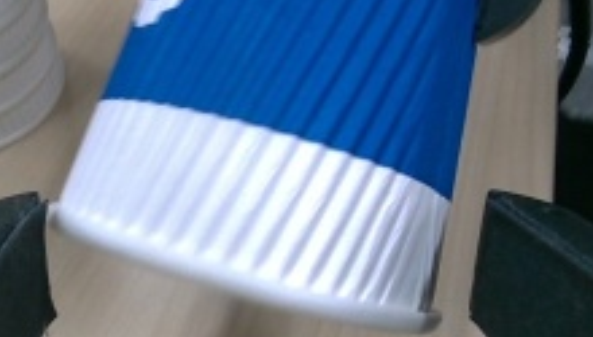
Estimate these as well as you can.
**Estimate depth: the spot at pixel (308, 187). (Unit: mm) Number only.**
83

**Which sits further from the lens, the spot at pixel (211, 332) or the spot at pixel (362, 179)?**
spot at pixel (211, 332)

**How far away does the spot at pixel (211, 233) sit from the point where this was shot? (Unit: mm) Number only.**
80

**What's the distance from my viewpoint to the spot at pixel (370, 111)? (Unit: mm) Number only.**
89

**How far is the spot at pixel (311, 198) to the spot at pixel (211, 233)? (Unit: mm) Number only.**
15

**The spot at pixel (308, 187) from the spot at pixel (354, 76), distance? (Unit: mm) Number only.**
19

